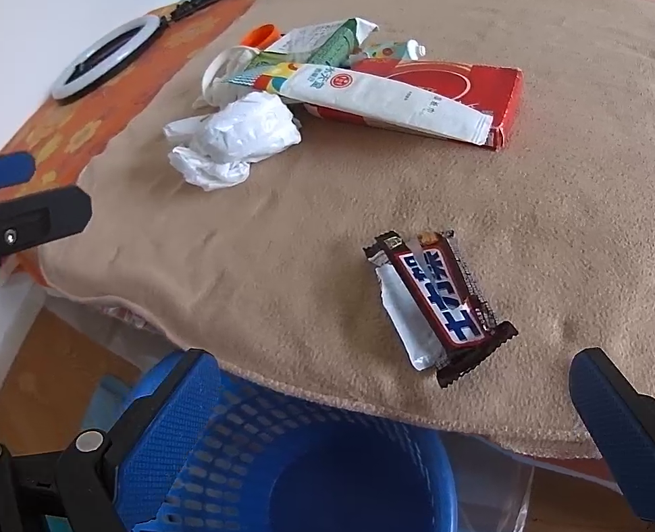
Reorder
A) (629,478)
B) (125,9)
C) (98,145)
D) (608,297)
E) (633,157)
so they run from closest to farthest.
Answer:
1. (629,478)
2. (608,297)
3. (633,157)
4. (98,145)
5. (125,9)

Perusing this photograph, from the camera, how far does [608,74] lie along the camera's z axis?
265 millimetres

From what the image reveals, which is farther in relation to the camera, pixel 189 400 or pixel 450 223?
pixel 450 223

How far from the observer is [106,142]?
1.402 ft

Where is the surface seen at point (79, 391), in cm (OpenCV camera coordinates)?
(-44.8, 22.8, 62.1)

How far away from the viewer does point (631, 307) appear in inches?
6.58

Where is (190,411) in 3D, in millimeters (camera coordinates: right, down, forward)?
(-36, 37, 98)

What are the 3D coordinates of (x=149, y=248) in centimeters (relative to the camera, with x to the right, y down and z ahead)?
(-13.0, -1.0, 28.3)

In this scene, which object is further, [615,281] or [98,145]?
[98,145]

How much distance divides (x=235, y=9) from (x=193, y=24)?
8.0 centimetres

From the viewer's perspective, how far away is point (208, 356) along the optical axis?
109 millimetres

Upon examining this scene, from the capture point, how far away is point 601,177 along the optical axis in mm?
211

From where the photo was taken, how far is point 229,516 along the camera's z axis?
0.372 meters

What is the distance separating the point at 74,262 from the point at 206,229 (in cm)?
13.8

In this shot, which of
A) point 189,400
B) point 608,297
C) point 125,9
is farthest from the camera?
point 125,9

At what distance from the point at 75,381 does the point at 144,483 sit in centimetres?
72.3

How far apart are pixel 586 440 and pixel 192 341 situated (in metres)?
0.211

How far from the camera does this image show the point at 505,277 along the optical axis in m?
0.200

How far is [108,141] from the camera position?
397mm

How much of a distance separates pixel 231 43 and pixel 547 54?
371 millimetres

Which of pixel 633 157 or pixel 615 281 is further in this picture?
pixel 633 157

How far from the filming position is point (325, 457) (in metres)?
0.457

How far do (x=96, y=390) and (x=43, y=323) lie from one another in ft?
0.895
